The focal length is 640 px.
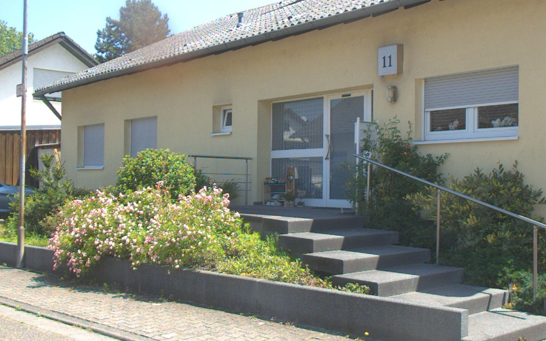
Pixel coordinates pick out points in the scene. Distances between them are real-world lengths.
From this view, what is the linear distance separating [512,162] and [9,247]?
8358mm

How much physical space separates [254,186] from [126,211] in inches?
166

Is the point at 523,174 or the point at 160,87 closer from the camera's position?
the point at 523,174

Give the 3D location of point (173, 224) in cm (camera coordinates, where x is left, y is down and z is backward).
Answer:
(139, 72, -897)

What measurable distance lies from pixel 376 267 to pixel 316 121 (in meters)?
5.35

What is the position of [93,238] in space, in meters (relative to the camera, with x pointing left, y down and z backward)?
(2.57, 0.92, -9.18)

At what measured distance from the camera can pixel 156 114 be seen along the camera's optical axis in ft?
51.8

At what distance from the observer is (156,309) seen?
747 cm

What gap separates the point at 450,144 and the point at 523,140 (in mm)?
1116

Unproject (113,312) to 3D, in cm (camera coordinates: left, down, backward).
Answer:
(180, 153, -728)

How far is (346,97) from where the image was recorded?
11674mm

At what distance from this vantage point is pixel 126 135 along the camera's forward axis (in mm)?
16945

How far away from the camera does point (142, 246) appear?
338 inches

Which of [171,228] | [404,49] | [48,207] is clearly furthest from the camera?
[48,207]

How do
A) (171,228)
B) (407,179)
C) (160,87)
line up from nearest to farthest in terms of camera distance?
(171,228) → (407,179) → (160,87)

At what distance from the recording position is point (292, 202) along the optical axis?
12064 millimetres

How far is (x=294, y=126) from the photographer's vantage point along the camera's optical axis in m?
13.0

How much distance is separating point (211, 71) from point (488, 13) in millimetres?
6588

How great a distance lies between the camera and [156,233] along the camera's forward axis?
28.3 ft

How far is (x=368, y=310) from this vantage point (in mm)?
6295

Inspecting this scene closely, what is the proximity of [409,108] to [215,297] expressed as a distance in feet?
14.6

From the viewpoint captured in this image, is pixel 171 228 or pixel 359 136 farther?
pixel 359 136

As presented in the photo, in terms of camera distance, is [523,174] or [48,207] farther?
[48,207]
